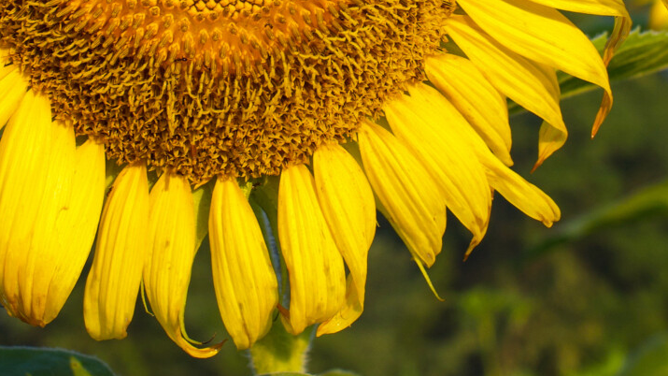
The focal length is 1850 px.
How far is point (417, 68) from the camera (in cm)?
47.7
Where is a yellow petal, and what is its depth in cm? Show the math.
Pixel: (41, 211)
Edges: (30, 323), (47, 99)
Apparent span = sqrt((47 - 30)^2 + (323 - 99)^2) = 225 px
Real span: about 5.5 cm
Depth = focal length * real span / apparent span = 1850 * 5.5 / 225 = 45.2 cm
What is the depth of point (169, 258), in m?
0.460
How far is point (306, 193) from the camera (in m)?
0.467
